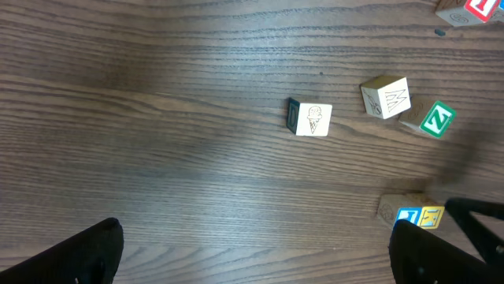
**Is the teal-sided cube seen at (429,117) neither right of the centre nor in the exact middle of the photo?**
no

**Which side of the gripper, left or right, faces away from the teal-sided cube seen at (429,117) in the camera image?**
left

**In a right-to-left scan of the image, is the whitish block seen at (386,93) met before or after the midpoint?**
before

